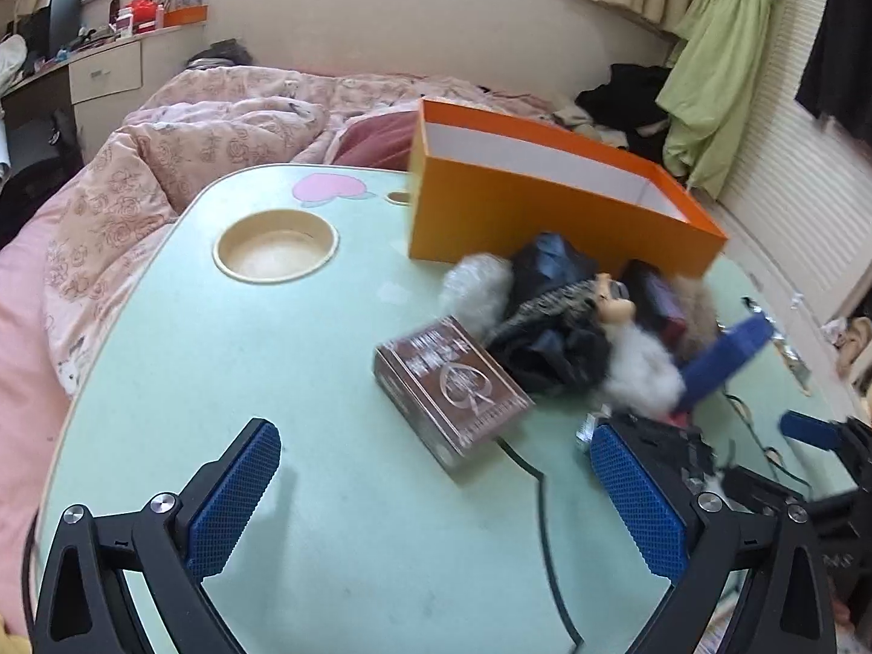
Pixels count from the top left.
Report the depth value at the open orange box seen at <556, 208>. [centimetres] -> 19.5 centimetres
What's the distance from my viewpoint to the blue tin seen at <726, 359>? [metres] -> 0.135 metres
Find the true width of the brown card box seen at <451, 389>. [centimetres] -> 4.3 centimetres
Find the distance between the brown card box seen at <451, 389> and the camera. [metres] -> 0.138 metres
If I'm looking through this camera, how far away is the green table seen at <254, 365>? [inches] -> 5.9 inches
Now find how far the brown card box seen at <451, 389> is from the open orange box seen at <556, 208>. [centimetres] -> 12.3 centimetres
